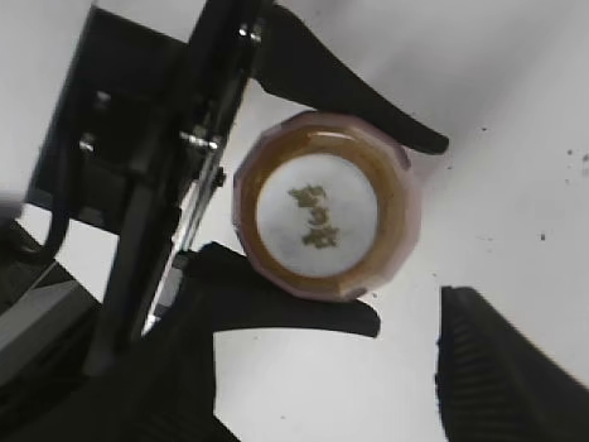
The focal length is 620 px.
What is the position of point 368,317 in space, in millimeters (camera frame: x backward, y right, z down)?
(-203, 24, 32)

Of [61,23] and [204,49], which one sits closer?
[61,23]

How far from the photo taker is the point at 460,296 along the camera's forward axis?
111mm

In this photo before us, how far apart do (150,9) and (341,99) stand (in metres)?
0.21

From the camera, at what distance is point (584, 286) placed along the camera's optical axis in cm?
34.3

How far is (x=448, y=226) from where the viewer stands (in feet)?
1.15

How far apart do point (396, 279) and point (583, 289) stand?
10.5 centimetres

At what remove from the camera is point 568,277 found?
34.4 cm

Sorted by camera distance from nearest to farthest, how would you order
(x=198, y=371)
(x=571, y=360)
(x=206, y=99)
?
(x=198, y=371) < (x=206, y=99) < (x=571, y=360)

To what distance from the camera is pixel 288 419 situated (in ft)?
1.21

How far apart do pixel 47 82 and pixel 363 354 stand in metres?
0.27

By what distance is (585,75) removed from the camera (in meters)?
0.34

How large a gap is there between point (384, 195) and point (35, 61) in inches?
3.77

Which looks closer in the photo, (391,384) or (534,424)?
(534,424)

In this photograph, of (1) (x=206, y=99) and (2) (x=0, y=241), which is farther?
(2) (x=0, y=241)

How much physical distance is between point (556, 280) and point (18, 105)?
0.30 metres

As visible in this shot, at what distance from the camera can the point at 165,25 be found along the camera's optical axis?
0.36 m

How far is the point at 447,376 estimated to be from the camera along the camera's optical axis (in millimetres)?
112

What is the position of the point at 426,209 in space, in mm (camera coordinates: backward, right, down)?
(-351, 76, -7)

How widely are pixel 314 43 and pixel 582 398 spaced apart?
134mm

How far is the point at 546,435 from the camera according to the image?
7.1 cm

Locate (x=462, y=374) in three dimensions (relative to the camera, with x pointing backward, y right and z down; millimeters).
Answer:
(-102, 28, 25)

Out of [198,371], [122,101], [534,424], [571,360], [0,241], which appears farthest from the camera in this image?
[571,360]
